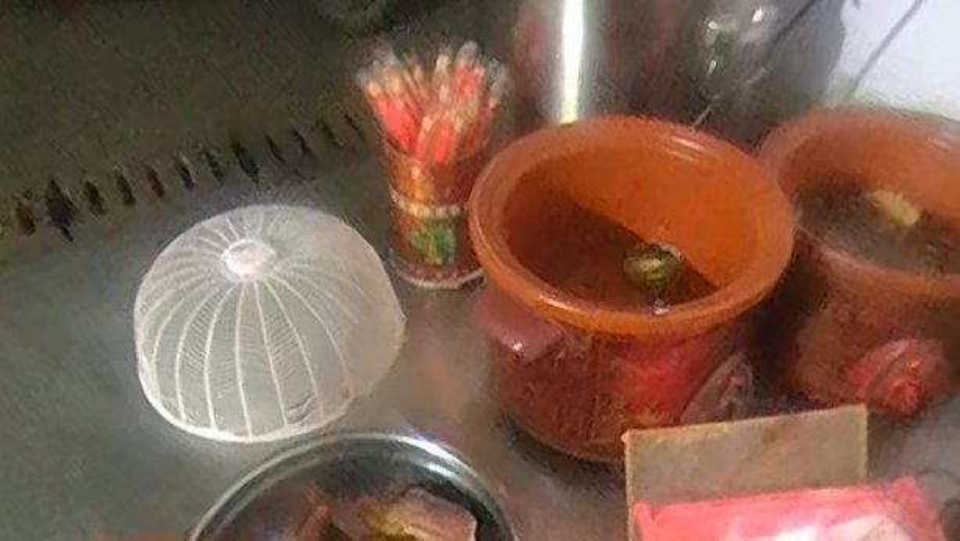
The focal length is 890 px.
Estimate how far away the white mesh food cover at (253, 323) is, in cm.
79.4
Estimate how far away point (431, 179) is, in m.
0.82
